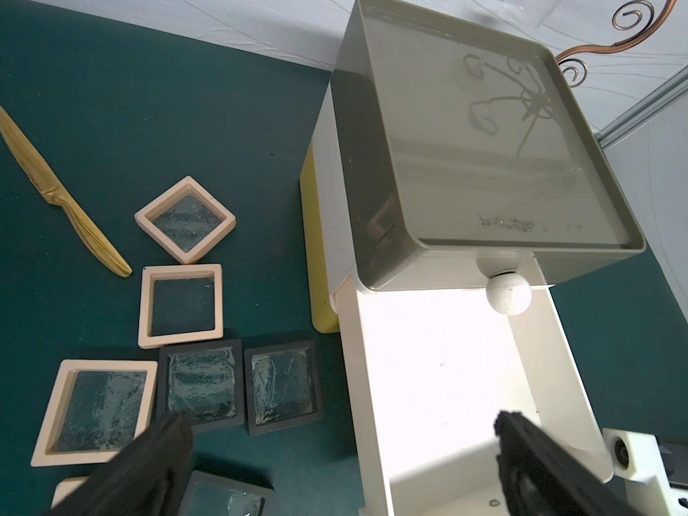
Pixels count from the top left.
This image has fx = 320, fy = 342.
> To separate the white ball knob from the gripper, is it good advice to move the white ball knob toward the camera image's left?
No.
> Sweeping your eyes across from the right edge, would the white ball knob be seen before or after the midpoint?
Before.
